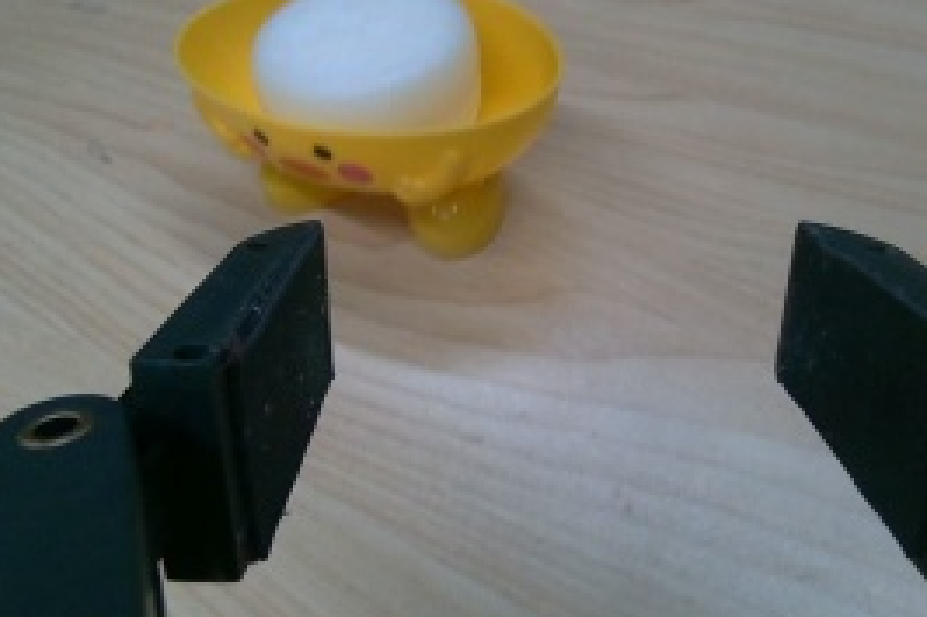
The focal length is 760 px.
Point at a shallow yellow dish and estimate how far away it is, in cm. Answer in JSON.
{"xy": [426, 169], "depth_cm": 20.2}
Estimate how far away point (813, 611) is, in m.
0.161
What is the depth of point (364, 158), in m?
0.202
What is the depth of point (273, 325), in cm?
8.1
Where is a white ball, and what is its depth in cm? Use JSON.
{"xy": [364, 47], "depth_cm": 20.6}
